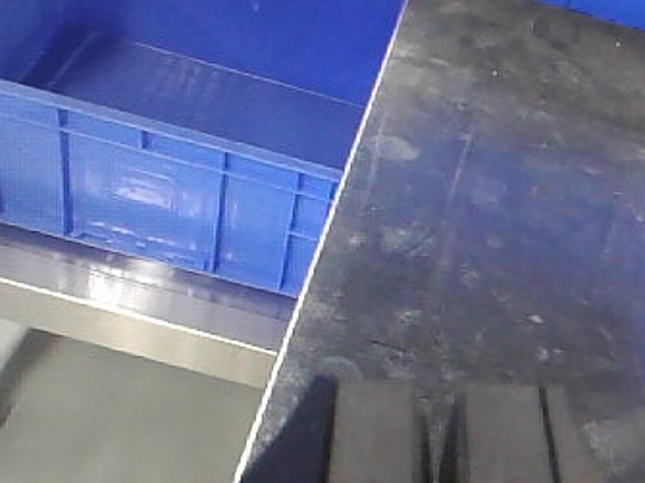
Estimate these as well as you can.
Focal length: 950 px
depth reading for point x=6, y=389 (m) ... 1.159
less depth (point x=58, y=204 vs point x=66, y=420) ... point x=58, y=204
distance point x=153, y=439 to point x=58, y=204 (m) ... 0.402
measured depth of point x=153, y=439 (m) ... 1.134
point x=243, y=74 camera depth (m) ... 1.070
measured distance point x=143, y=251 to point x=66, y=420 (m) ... 0.379
